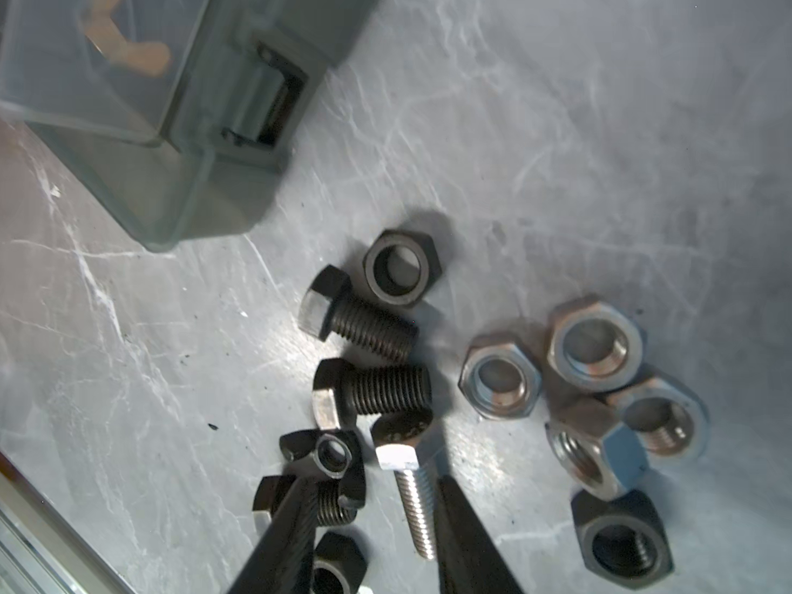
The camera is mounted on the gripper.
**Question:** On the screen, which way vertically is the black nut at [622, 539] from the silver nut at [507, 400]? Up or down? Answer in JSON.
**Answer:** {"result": "down"}

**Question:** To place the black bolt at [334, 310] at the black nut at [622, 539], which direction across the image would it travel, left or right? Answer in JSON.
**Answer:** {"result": "right"}

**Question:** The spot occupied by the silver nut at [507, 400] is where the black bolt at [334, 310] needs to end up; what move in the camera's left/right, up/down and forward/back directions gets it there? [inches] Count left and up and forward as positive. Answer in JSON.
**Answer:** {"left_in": -2.2, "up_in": -1.1, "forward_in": -0.3}

